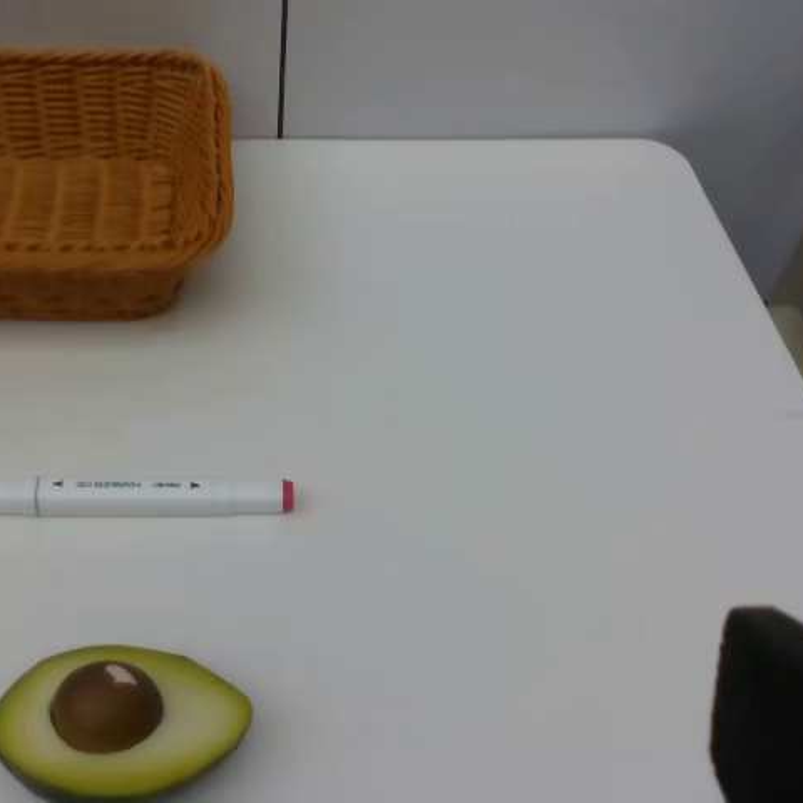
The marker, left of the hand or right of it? left
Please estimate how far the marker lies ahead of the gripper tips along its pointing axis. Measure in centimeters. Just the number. 30.6
